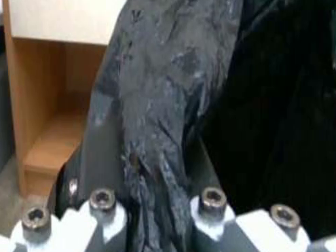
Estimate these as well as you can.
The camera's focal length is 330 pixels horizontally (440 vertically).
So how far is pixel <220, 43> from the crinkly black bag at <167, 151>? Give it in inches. 1.6 in
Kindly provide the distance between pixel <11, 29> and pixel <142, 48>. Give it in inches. 20.3 in
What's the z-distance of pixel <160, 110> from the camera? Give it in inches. 4.3 in
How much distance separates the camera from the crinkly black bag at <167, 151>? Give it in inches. 4.0 in
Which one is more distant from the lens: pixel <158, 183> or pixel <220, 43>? pixel <220, 43>
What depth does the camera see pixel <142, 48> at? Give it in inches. 4.9 in
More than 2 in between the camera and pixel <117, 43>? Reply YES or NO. YES
